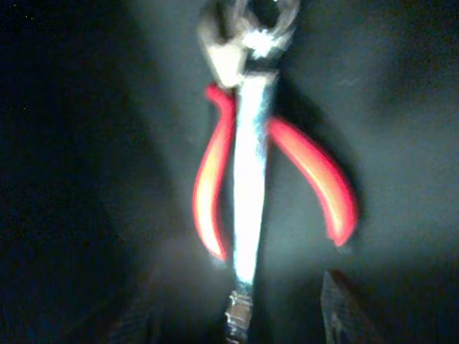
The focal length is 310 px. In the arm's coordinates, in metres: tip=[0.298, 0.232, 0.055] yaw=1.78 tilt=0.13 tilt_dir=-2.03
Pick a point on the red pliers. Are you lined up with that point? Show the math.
Red pliers: at (303, 151)
Spot straight below the gripper: (253, 213)
Offset right in the picture ~ 0.020 m
Offset up in the picture ~ 0.028 m
Picture right, in the arm's axes = (cos(yaw), sin(yaw)) = (cos(1.78), sin(1.78)) = (-0.208, 0.978)
Picture up, in the arm's axes = (-sin(yaw), cos(yaw)) = (-0.978, -0.208)
Move = offset right * picture right + offset up * picture up = 0.020 * (-0.208, 0.978) + 0.028 * (-0.978, -0.208) = (-0.032, 0.014) m
Target = tip + move = (0.298, 0.232) + (-0.032, 0.014) = (0.266, 0.246) m
Distance to move = sqrt((-0.032)**2 + 0.014**2) = 0.035 m
Lined up (within 0.02 m)? 0.035 >= 0.02, so no
